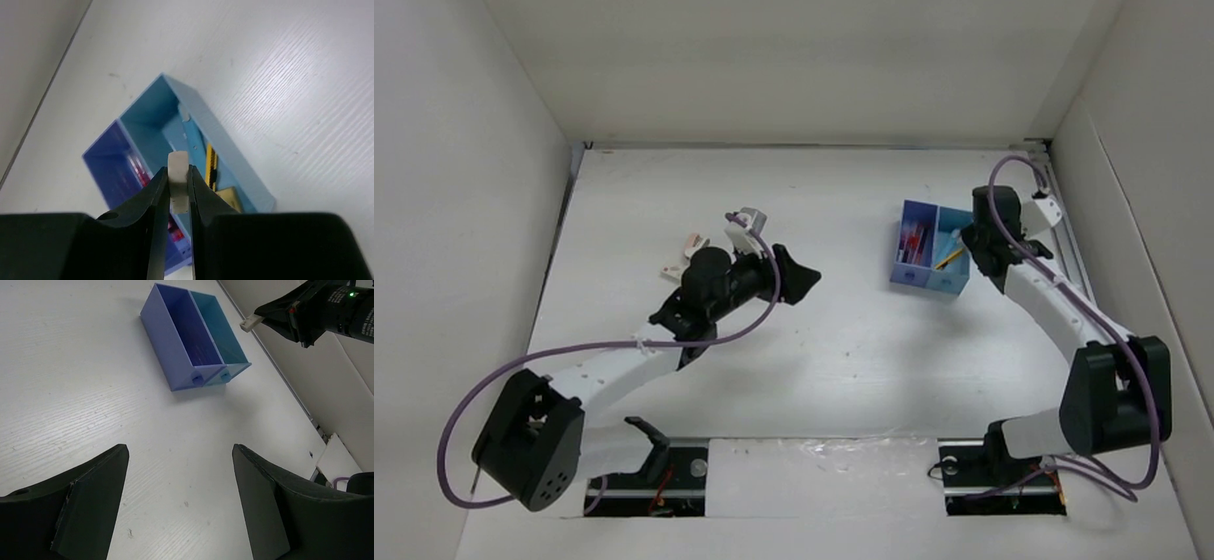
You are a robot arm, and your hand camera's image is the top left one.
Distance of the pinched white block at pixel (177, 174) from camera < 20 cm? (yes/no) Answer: Yes
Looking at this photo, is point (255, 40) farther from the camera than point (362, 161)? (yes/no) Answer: Yes
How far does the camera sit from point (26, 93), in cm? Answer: About 43 cm.
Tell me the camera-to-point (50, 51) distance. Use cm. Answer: It's 41 cm away.
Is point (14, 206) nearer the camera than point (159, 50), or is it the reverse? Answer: Point (159, 50), by the look of it.
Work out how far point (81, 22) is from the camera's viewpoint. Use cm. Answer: It's about 39 cm away.
